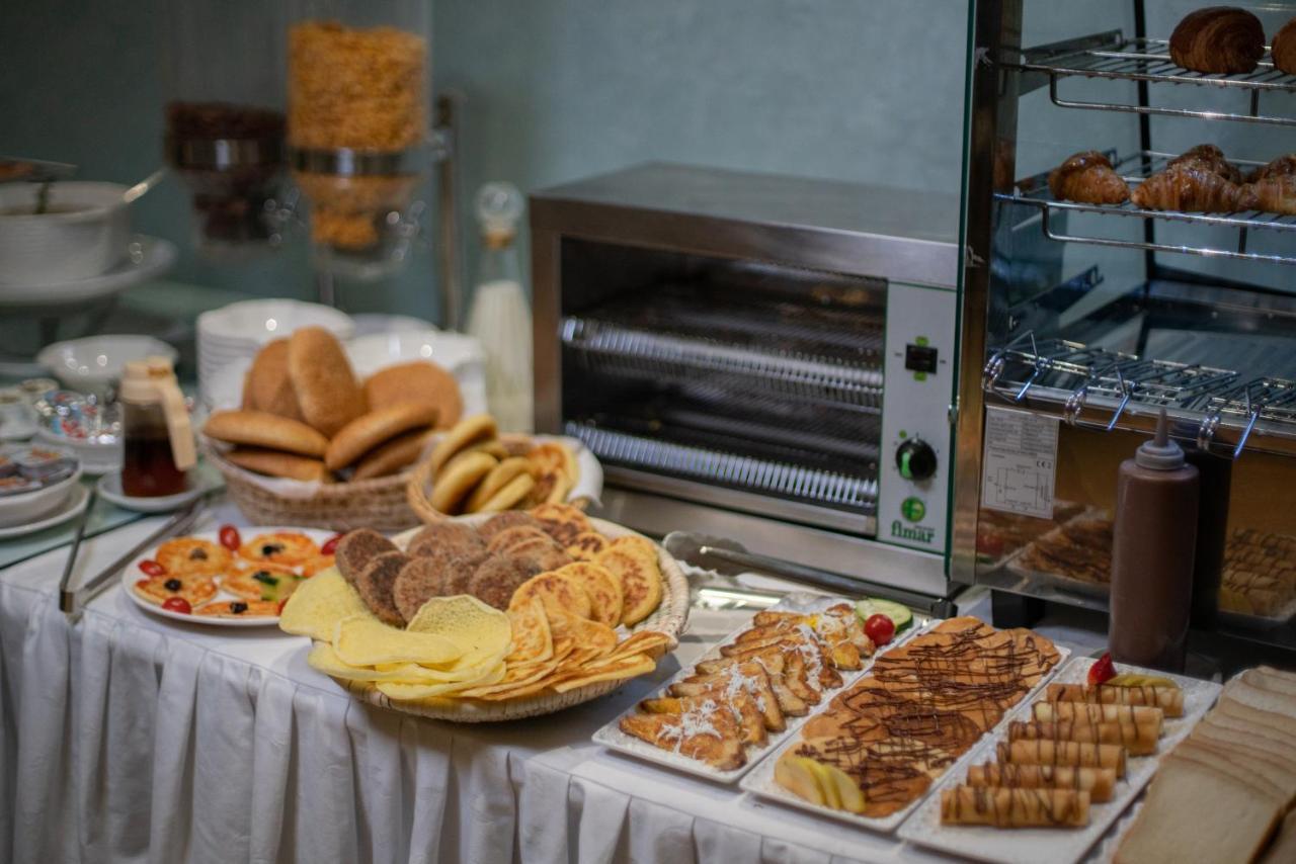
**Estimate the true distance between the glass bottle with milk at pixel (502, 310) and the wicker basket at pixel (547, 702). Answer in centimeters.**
It's about 89.8 cm.

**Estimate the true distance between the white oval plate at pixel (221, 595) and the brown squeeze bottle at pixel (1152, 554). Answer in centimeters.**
It's about 93.5 cm.

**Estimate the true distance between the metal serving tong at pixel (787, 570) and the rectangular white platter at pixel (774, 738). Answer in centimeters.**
It's about 37.0 cm.

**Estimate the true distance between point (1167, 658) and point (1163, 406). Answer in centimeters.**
It's about 23.2 cm.

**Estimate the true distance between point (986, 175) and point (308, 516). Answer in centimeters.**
It's about 84.2 cm.

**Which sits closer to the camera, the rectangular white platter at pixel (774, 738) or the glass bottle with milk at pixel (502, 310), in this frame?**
Going with the rectangular white platter.

